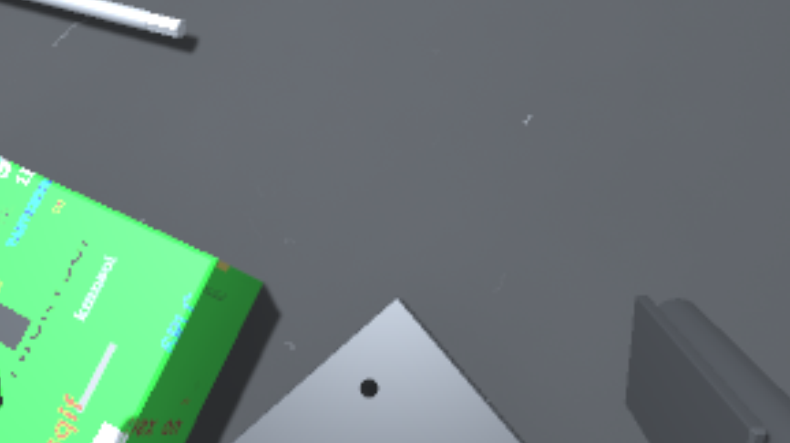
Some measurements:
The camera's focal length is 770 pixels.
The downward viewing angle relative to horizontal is 71°.
